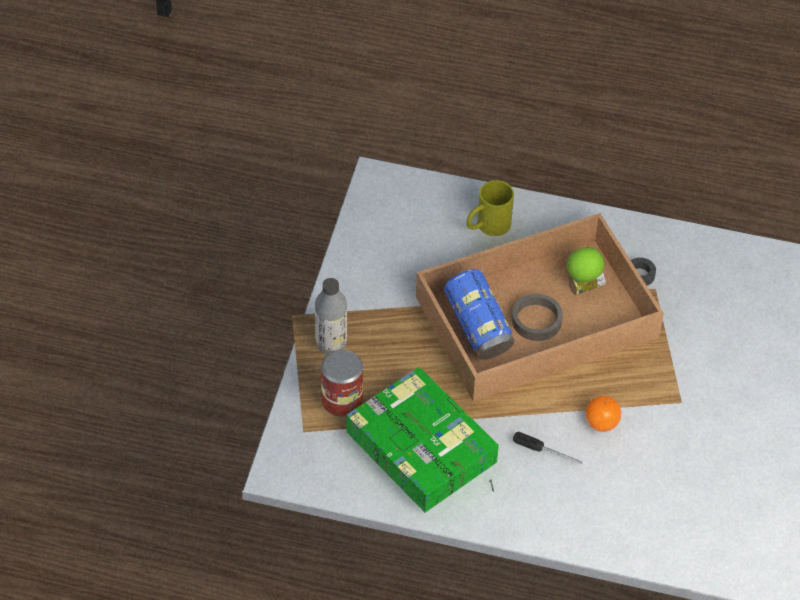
- what is distance of the spot at (171, 419) to the camera
Reply in plain English.
- Along the camera's viewing axis, the spot at (171, 419) is 4.7 m out.
- Checking: how far is the can at (341, 382) from my camera right now? Reply in plain English.
- In camera coordinates, the can at (341, 382) has a depth of 3.7 m.
- which is deeper the spot at (586, 197) or the mug at (493, 209)
Reply in plain English.
- Of the pair the spot at (586, 197) and the mug at (493, 209), the one farther out is the spot at (586, 197).
- What's the distance to the screwdriver at (537, 445) from the camera position? Reply in plain English.
- The z-distance from the camera to the screwdriver at (537, 445) is 3.7 m.
- What is the distance between the camera and the spot at (506, 383)? Reply in plain English.
- From the viewpoint of this photo, the spot at (506, 383) is 3.8 m away.
- Tell me the distance from the viewpoint to the spot at (354, 279). Reply in plain English.
- From the viewpoint of this photo, the spot at (354, 279) is 4.0 m away.
